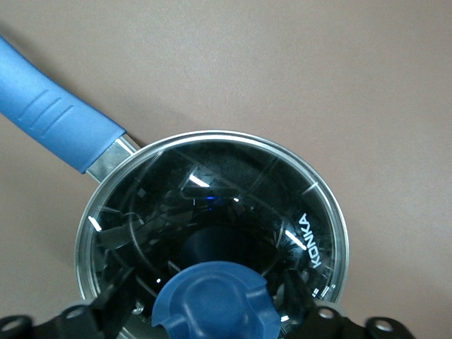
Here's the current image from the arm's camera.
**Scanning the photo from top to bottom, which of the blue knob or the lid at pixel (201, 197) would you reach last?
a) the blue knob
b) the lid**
a) the blue knob

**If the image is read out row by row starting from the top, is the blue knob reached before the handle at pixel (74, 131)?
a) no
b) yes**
a) no

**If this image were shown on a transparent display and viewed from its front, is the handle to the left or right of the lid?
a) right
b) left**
b) left

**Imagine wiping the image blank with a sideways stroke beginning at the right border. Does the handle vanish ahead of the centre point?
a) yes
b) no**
b) no

